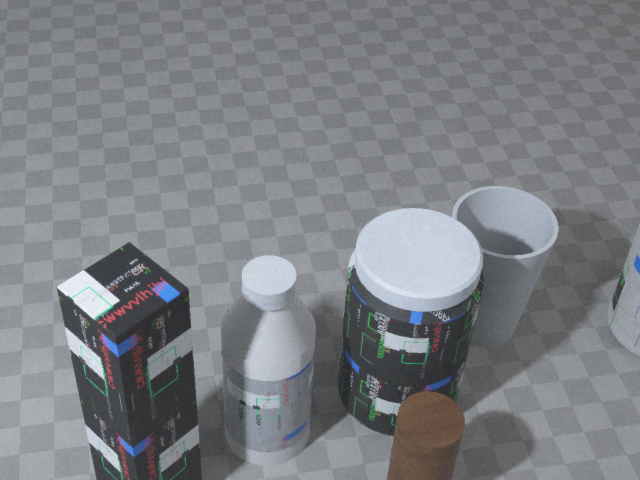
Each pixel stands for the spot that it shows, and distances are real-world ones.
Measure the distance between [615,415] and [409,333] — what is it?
0.19m

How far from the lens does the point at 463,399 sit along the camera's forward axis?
2.198 feet

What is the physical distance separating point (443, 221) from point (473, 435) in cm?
15.2

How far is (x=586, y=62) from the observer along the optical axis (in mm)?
969

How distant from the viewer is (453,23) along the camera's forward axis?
3.313 ft

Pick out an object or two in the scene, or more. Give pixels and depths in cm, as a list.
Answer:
- jar (407,312): 56.2 cm
- cup (506,234): 69.5 cm

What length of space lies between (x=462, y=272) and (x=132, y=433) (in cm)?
20.3

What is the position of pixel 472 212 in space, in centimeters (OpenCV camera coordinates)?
(10.5, -1.9, 68.0)

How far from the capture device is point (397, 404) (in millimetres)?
616

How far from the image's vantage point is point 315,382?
2.214ft

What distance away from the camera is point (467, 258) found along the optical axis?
573 millimetres

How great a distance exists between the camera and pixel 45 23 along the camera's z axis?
3.204ft

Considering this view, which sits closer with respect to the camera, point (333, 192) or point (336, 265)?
point (336, 265)

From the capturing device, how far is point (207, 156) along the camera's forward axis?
84.1 cm

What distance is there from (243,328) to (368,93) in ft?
1.37

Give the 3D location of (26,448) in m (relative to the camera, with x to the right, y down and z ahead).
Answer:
(-0.186, 0.132, 0.627)

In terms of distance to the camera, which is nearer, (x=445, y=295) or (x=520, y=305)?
(x=445, y=295)

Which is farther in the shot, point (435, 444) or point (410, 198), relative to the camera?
point (410, 198)
